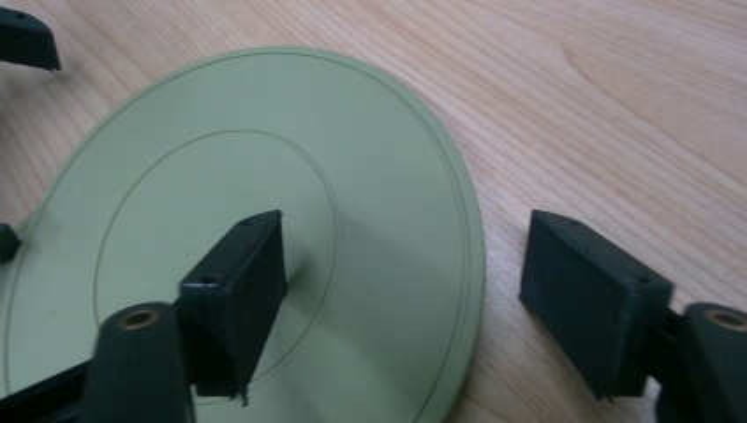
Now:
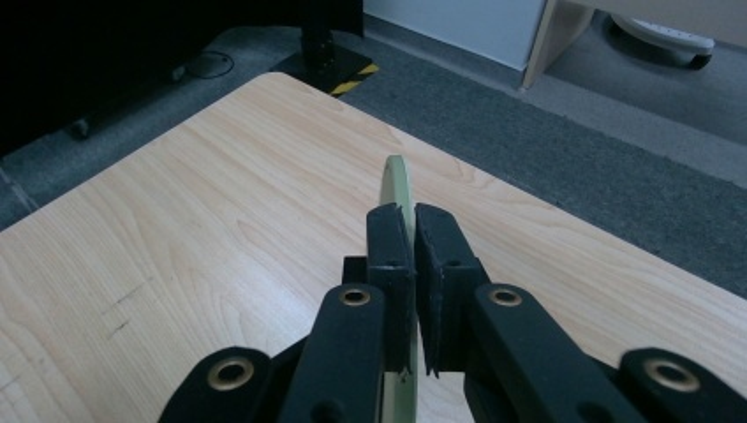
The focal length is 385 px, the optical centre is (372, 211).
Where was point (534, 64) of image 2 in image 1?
out of view
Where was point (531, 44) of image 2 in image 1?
out of view
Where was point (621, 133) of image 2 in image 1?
out of view
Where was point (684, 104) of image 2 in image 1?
out of view
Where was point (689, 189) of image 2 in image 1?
out of view
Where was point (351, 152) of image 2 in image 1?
out of view
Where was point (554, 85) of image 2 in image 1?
out of view
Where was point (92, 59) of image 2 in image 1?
out of view
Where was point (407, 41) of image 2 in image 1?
out of view
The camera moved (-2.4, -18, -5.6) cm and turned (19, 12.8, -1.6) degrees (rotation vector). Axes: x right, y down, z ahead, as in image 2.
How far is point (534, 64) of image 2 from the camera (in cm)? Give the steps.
Same point in image 1: out of view, so can't triangulate
Depth ~ 131.4 cm
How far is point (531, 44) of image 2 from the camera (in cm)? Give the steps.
Same point in image 1: out of view, so can't triangulate
Depth ~ 128.5 cm
